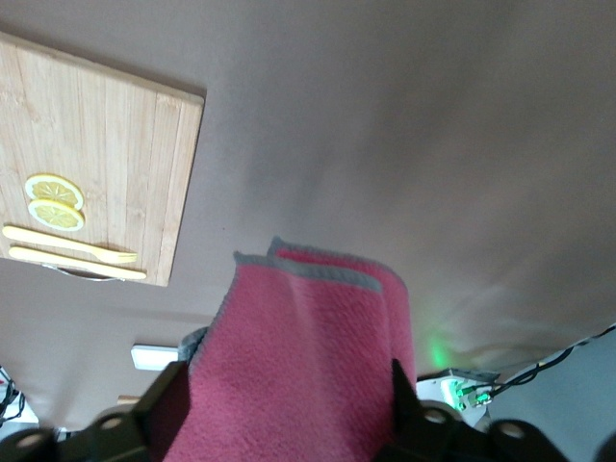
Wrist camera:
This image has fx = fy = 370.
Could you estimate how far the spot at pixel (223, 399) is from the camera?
Roughly 13.9 centimeters.
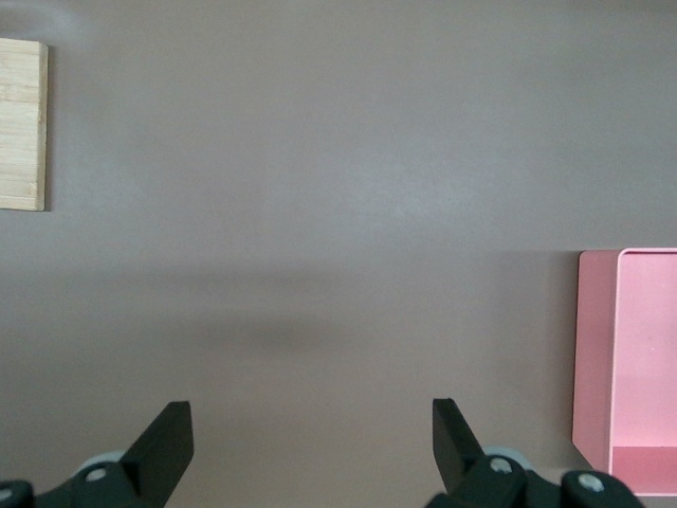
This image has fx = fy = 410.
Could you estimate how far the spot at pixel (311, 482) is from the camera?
Roughly 63.3 centimeters.
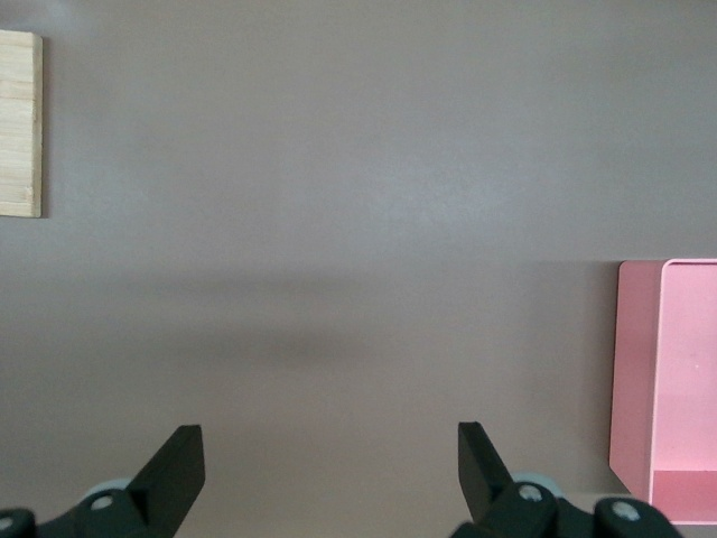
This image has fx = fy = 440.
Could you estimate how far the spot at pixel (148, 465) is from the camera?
Roughly 12.1 centimeters.
